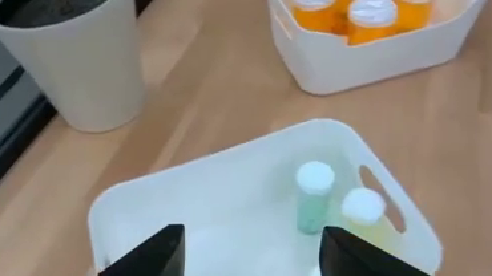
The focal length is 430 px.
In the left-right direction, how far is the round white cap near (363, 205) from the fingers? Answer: right 0.089 m
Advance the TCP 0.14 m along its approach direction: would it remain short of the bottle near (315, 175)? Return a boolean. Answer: true
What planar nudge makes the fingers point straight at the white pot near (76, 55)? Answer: left 0.132 m, up 0.026 m
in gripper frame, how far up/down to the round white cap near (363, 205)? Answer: down 0.063 m
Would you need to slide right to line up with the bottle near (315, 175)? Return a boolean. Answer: true
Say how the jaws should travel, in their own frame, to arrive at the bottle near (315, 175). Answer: right 0.061 m, down 0.052 m, forward 0.195 m
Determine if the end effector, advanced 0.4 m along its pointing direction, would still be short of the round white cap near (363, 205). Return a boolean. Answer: false
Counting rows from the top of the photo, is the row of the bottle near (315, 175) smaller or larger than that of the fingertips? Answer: smaller
